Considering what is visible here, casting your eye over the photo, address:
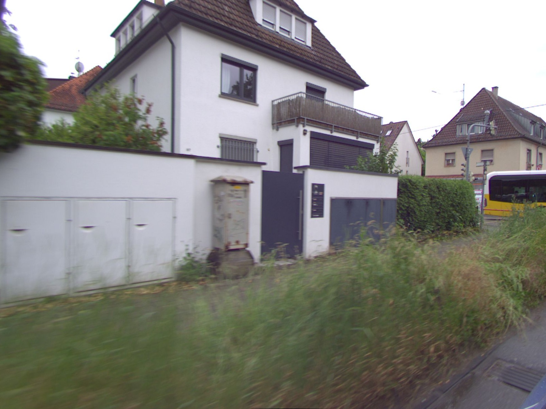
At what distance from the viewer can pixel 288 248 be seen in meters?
7.00

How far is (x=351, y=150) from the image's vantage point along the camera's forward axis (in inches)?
595

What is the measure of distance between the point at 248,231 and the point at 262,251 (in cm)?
51

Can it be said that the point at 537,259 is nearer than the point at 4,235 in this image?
No

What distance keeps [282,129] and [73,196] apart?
10.3m

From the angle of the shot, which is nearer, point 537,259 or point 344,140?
point 537,259

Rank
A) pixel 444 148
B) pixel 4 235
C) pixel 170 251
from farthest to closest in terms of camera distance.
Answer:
pixel 444 148
pixel 170 251
pixel 4 235

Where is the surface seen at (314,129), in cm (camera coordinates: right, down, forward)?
(166, -290, 1351)

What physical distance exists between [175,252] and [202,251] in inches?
21.4

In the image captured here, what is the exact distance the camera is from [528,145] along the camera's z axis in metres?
33.0

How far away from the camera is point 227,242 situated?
5442 millimetres

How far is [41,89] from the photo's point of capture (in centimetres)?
412

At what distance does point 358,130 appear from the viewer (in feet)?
50.0

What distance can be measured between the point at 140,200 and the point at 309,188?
137 inches

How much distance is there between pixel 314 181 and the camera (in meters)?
7.30

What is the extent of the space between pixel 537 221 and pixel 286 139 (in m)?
9.11

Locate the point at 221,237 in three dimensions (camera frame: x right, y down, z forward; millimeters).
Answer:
(-838, 516, 5587)

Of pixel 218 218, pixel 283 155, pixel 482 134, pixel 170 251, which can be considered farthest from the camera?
pixel 482 134

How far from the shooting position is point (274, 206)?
21.9 feet

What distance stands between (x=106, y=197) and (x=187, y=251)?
4.70 ft

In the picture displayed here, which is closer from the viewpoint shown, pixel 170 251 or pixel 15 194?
pixel 15 194

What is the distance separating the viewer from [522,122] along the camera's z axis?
36.0m

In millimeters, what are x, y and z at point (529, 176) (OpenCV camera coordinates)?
(17106, -1790, 21719)
